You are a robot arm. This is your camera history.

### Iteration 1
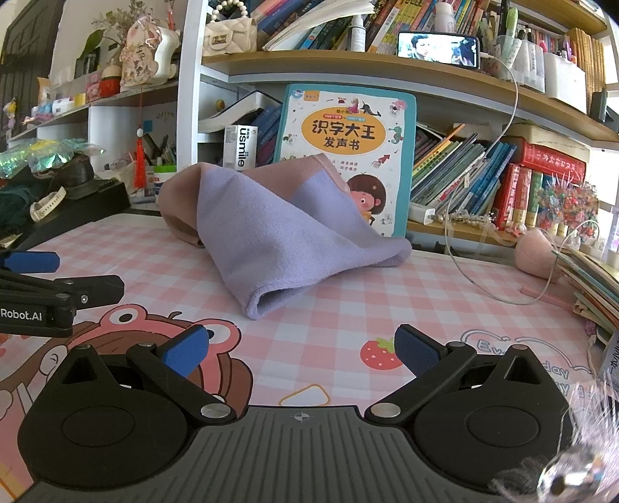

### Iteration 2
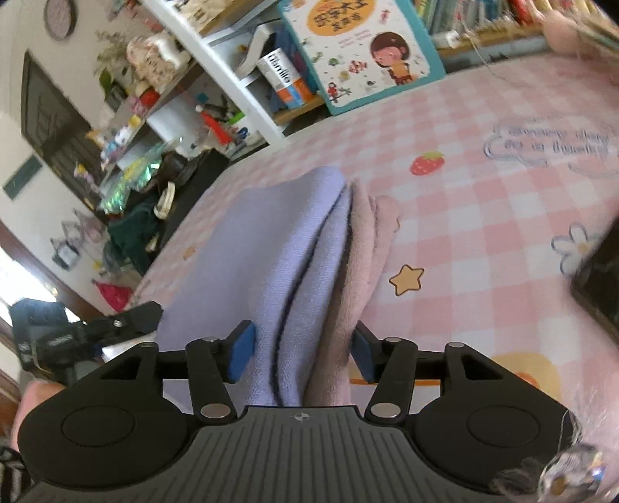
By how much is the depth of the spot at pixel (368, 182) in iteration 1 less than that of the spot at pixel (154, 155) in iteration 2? 27 centimeters
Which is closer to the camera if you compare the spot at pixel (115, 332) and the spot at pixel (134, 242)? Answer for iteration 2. the spot at pixel (115, 332)
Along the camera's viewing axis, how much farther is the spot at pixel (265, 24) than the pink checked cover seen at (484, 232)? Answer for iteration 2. 30 centimeters
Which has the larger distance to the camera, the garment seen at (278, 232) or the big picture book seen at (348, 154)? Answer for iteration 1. the big picture book
